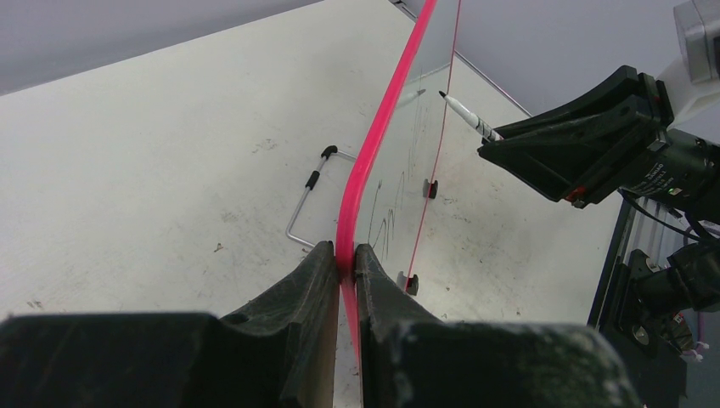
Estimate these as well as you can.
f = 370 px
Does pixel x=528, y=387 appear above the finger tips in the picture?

no

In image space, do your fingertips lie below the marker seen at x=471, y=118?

yes

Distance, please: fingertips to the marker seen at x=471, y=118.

0.221 meters

